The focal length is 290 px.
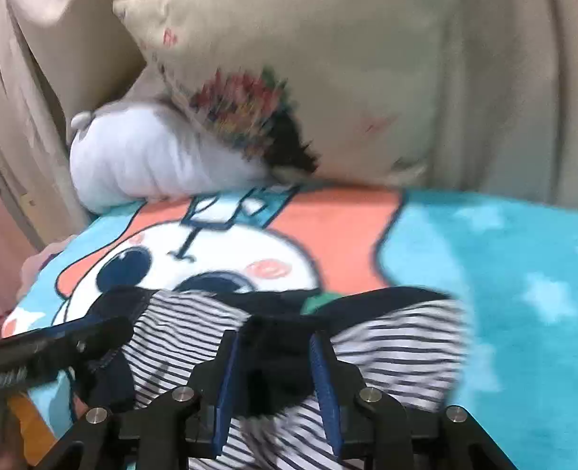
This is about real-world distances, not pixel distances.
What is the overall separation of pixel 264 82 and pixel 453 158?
23.0 centimetres

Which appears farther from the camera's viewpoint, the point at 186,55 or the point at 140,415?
the point at 186,55

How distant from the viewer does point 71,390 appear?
19.7 cm

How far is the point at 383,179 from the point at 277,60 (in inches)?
7.11

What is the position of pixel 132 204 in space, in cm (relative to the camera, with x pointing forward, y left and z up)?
(51.7, 30.6, 6.5)

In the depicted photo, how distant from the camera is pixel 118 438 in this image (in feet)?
0.174

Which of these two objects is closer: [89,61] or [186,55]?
[186,55]

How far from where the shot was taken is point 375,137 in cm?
27.7

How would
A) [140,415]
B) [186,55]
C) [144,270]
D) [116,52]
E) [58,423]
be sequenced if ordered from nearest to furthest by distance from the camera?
[140,415]
[58,423]
[186,55]
[144,270]
[116,52]

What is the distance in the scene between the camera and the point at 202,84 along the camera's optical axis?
0.915 feet

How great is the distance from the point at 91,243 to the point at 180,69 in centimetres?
35.0

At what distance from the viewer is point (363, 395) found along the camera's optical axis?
0.072 metres

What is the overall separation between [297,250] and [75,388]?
0.876 ft

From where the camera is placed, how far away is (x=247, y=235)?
326 millimetres

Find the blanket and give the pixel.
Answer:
[562, 315]

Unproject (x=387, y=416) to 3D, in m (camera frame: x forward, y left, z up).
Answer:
(0.063, -0.027, -0.047)

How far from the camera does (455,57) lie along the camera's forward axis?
21.8cm

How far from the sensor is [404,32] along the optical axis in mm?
183
